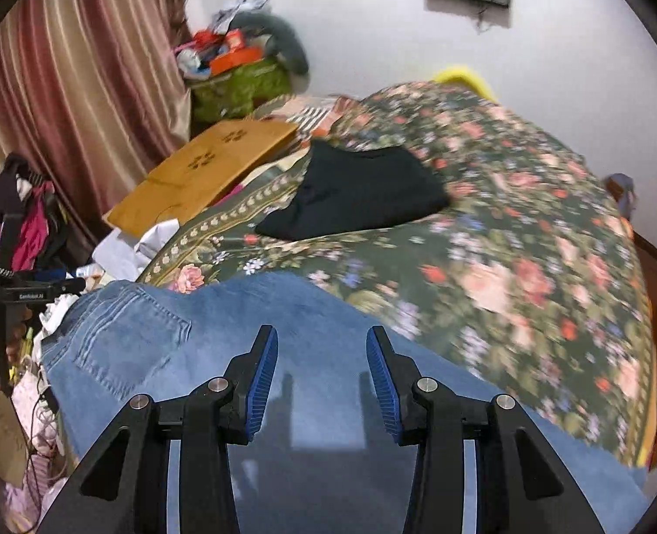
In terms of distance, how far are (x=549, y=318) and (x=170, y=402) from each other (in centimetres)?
31.8

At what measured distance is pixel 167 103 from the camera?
1137 mm

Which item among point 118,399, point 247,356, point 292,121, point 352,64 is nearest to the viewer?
point 247,356

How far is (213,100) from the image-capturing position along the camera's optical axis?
121.7 cm

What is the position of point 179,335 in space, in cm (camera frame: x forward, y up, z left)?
(20.1, -5.9, 12.8)

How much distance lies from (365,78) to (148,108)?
1237 millimetres

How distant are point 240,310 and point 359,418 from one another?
4.72 inches

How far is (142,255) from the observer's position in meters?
0.40

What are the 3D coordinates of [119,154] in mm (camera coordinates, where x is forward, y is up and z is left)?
(1008, 601, 1104)

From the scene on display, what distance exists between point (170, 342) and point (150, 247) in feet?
0.97

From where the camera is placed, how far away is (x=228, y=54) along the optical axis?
0.95 metres

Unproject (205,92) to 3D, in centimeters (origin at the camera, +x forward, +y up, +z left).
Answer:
(117.9, 100.0, 69.2)

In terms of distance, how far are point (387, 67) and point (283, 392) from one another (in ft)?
5.00

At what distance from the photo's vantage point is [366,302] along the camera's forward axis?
0.21m

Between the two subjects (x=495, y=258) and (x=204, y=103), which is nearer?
(x=495, y=258)

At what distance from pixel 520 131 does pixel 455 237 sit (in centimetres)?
47.0

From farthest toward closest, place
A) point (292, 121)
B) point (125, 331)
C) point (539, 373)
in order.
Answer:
point (292, 121) → point (125, 331) → point (539, 373)

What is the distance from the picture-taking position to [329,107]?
2.713 feet

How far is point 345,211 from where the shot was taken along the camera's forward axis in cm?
36.5

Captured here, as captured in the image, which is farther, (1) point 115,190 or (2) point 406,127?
(1) point 115,190

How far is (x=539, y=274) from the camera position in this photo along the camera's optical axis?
0.774 ft

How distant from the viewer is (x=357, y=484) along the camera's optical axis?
4.48 inches
